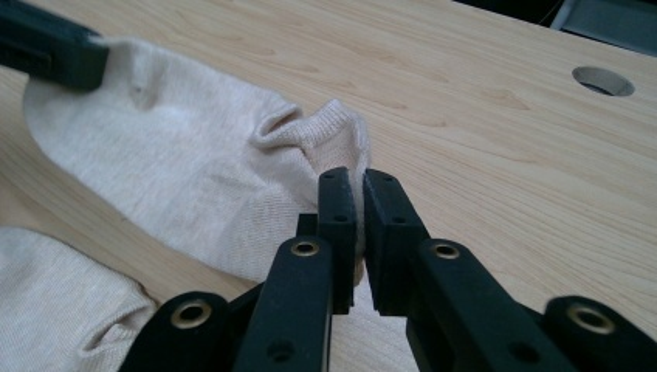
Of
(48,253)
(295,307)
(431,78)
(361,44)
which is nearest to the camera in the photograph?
(295,307)

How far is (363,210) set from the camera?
0.096 meters

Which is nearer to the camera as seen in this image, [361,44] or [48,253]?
[48,253]

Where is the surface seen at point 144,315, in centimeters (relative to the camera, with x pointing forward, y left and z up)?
(14.7, 8.0, -5.7)

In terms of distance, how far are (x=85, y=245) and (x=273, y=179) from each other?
0.127 meters

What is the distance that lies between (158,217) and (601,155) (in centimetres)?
27.7

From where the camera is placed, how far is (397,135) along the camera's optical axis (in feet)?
0.779

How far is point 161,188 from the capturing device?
12.3 centimetres

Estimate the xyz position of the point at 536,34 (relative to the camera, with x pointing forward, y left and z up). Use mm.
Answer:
(355, -222, 160)

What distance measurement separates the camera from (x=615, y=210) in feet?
0.659

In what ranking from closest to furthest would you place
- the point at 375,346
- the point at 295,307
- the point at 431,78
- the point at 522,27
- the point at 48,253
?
1. the point at 295,307
2. the point at 375,346
3. the point at 48,253
4. the point at 431,78
5. the point at 522,27

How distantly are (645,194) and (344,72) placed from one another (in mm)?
226

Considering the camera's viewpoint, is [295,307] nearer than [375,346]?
Yes

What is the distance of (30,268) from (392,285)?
0.181m

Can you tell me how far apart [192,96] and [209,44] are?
0.190 m

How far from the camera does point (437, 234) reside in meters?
0.184

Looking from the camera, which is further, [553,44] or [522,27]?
[522,27]

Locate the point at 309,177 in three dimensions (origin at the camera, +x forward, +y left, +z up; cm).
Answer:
(10.3, 0.6, 0.2)

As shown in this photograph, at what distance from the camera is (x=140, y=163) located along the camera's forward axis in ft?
0.434

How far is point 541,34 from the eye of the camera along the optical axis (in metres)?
0.355

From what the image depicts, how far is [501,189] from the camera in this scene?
0.681ft

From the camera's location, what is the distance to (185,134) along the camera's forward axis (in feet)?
0.462

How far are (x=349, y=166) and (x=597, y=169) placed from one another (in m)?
0.203
